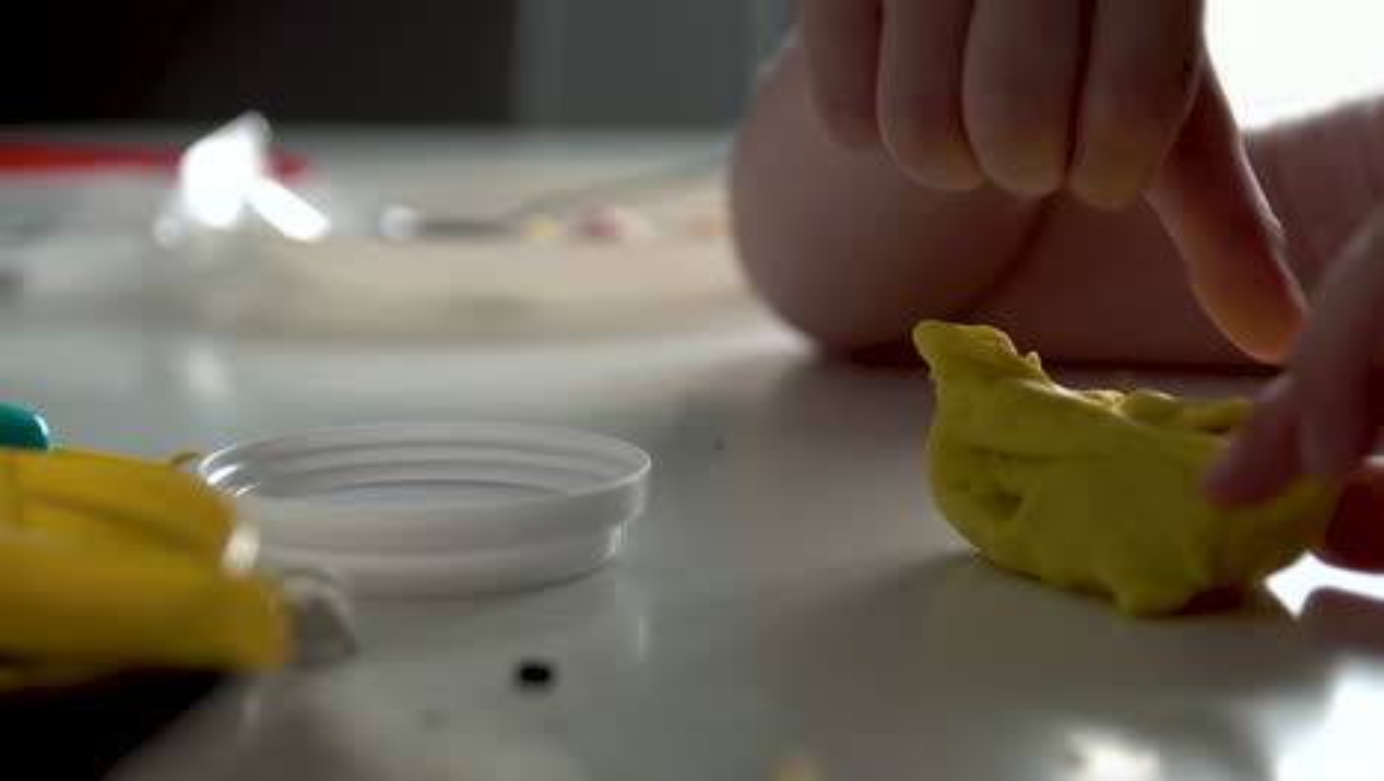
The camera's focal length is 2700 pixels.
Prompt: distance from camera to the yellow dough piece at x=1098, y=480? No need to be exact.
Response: Approximately 0.38 m

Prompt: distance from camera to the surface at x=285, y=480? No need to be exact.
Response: Approximately 0.42 m

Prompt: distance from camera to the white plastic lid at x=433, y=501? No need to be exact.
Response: Approximately 0.42 m

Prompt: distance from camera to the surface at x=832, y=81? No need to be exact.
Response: Approximately 0.44 m

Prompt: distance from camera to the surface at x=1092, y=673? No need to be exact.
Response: Approximately 0.36 m

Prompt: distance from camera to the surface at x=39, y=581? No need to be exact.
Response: Approximately 0.30 m

